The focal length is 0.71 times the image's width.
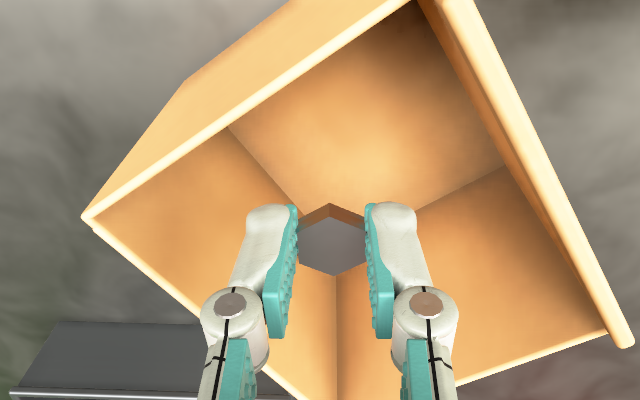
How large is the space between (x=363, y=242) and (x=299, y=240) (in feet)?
0.06

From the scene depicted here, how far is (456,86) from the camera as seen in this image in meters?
0.23

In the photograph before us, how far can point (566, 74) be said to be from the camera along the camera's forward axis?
0.23 metres

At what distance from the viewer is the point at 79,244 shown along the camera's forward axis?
0.30 meters

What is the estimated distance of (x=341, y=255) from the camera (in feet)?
0.42

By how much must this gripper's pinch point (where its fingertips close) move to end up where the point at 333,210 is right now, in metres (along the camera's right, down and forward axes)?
(0.001, -0.011, 0.003)

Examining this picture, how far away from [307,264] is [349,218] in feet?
0.06

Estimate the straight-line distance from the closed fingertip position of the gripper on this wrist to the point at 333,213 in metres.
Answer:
0.01

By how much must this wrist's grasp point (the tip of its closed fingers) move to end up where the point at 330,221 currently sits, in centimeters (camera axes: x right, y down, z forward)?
(0.0, -0.8, 0.1)

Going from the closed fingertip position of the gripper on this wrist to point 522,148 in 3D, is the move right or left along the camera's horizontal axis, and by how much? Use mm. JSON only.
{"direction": "right", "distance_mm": 46}

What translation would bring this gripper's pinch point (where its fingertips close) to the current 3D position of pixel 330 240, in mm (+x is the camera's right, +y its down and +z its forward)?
(0, -2, 5)

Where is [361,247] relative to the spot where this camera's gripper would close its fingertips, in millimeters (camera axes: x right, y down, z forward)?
(9, 0, 6)

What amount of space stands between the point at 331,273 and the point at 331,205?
0.02m

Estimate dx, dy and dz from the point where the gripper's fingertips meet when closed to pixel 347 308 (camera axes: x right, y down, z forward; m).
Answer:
(0.012, 0.045, 0.129)

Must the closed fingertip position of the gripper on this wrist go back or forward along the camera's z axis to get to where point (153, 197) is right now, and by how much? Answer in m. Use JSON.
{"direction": "forward", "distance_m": 0.048}

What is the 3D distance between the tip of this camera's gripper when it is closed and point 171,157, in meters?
0.05

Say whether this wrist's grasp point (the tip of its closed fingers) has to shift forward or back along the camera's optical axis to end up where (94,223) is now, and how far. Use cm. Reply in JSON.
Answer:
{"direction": "forward", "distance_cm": 2.0}

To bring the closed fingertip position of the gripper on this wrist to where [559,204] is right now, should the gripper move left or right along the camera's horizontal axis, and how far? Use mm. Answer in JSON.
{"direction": "right", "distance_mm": 59}

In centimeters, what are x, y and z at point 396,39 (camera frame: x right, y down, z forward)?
(3.7, -7.7, 21.9)

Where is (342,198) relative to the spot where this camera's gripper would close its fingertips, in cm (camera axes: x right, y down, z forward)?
(1.1, -1.4, 15.2)
